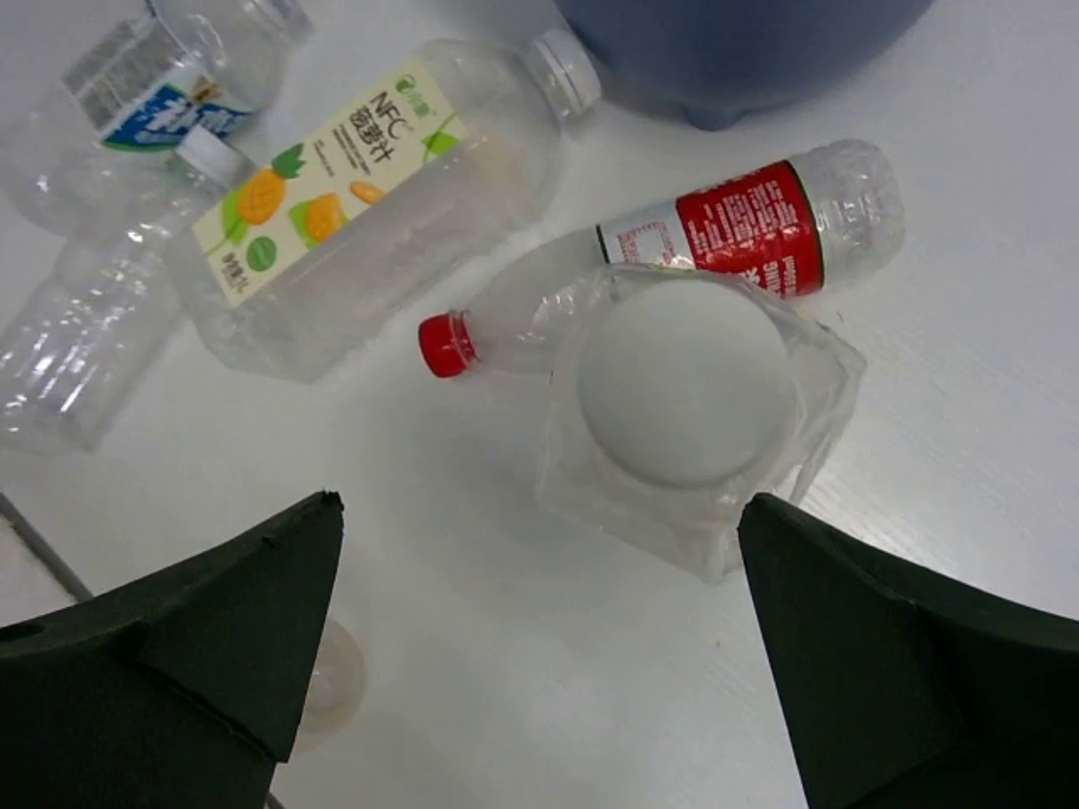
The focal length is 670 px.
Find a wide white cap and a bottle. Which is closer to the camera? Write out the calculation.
Wide white cap: pixel (560, 63), depth ≈ 31.4 cm
Bottle: pixel (811, 219), depth ≈ 28.3 cm
Depths: 28.3 < 31.4
Closer to the camera: bottle
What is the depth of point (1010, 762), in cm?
6.4
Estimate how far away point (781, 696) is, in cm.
12.5
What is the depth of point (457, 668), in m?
0.359
